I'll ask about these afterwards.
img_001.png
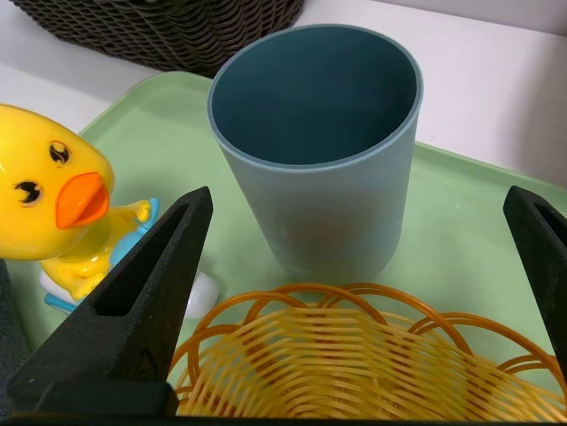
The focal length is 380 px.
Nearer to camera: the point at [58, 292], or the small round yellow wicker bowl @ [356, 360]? small round yellow wicker bowl @ [356, 360]
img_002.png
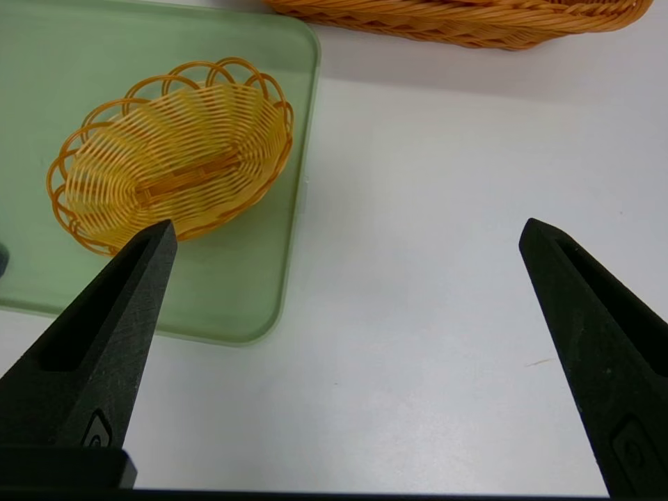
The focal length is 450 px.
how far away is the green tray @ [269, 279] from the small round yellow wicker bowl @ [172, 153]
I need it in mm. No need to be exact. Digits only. 124
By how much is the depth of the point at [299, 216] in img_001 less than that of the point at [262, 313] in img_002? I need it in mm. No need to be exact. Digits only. 222
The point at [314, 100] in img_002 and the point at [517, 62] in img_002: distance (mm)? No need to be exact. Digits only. 170
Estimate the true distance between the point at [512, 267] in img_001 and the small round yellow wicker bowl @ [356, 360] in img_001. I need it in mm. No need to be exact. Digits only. 99
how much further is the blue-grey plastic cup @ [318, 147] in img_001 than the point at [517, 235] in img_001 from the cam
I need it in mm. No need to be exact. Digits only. 84
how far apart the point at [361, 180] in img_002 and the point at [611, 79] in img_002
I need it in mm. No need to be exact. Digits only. 220
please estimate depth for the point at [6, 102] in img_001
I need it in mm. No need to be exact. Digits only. 356
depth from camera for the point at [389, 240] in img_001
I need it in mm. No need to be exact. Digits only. 168
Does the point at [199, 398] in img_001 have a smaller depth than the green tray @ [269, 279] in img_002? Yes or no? yes
